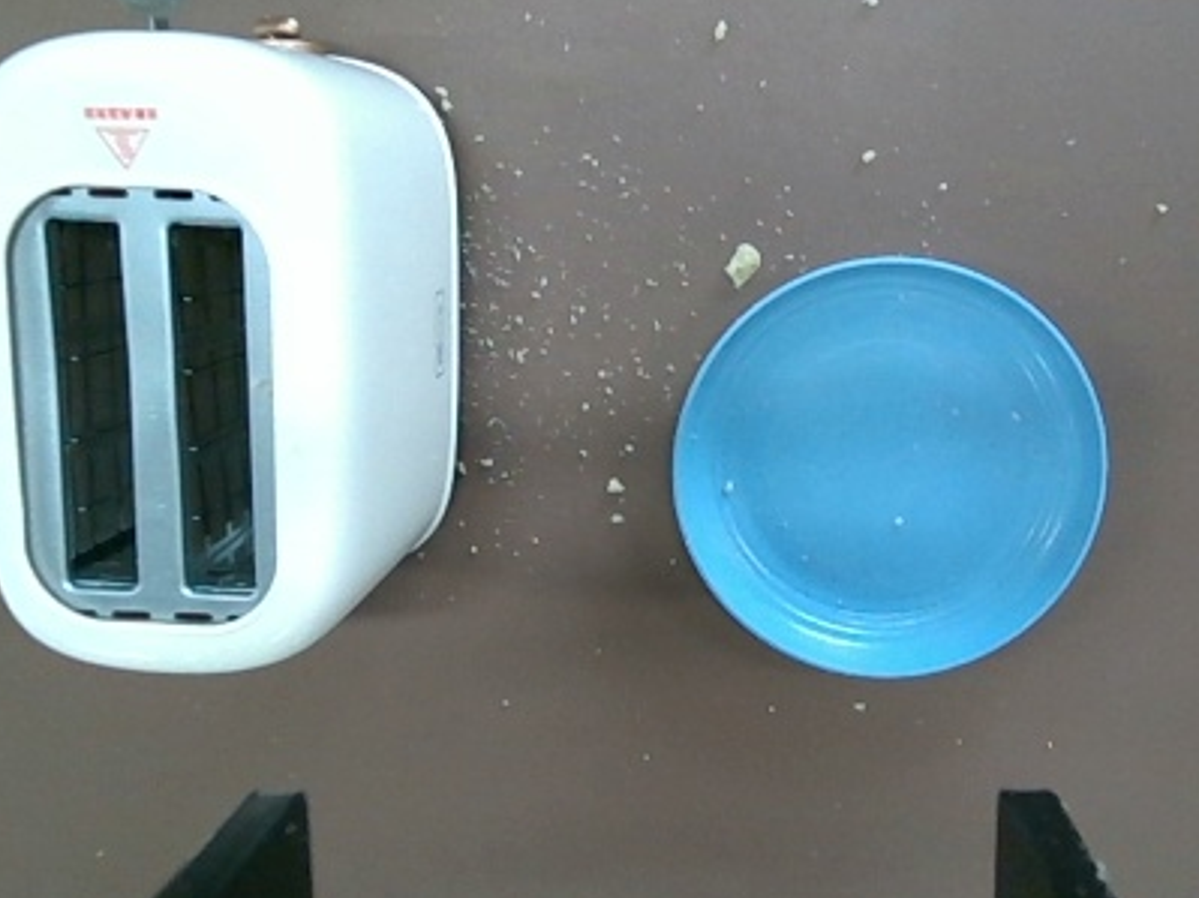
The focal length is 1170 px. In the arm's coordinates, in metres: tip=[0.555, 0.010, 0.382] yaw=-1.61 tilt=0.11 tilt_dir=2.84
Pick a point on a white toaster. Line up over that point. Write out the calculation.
White toaster: at (214, 379)
Going straight down, the gripper lands at: (732, 352)
Error right in the picture: about -0.182 m
Error up in the picture: about 0.013 m (as if seen from straight overhead; perspective puts the point's pixel below the landing spot)
Picture right, in the arm's axes = (cos(yaw), sin(yaw)) = (cos(-1.61), sin(-1.61)) = (-0.039, -0.999)
Picture up, in the arm's axes = (-sin(yaw), cos(yaw)) = (0.999, -0.039)
Move = error right * picture right + error up * picture up = -0.182 * (-0.039, -0.999) + 0.013 * (0.999, -0.039) = (0.020, 0.181) m
Target = tip + move = (0.555, 0.010) + (0.020, 0.181) = (0.575, 0.191) m
Length of the move = sqrt(0.020^2 + 0.181^2) = 0.182 m
Already lined up (within 0.02 m)? 0.182 >= 0.02, so no
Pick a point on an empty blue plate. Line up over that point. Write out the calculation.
Empty blue plate: at (893, 464)
Going straight down, the gripper lands at: (732, 352)
Error right in the picture: about 0.074 m
Error up in the picture: about -0.057 m
Picture right, in the arm's axes = (cos(yaw), sin(yaw)) = (cos(-1.61), sin(-1.61)) = (-0.039, -0.999)
Picture up, in the arm's axes = (-sin(yaw), cos(yaw)) = (0.999, -0.039)
Move = error right * picture right + error up * picture up = 0.074 * (-0.039, -0.999) + (-0.057) * (0.999, -0.039) = (-0.060, -0.072) m
Target = tip + move = (0.555, 0.010) + (-0.060, -0.072) = (0.495, -0.062) m
Length of the move = sqrt((-0.060)^2 + (-0.072)^2) = 0.094 m
Already lined up (within 0.02 m)? 0.094 >= 0.02, so no
